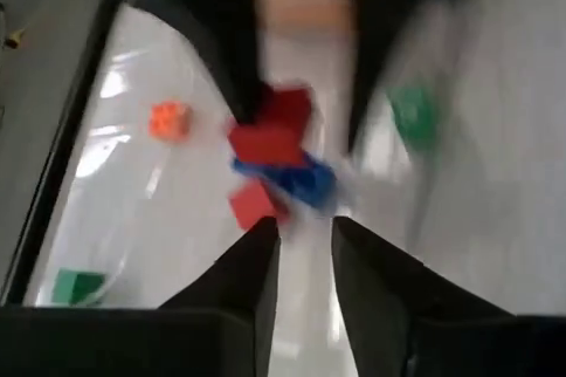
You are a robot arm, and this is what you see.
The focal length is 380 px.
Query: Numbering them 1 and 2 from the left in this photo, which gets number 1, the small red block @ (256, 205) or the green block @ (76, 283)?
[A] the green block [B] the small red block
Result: A
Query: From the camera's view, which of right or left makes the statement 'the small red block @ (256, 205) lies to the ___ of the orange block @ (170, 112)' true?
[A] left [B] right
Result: B
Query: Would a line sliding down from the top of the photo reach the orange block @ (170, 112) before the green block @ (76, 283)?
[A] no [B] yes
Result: B
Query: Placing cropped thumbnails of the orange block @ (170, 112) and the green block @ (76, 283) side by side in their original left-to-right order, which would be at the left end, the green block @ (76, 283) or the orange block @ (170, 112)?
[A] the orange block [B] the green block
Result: B
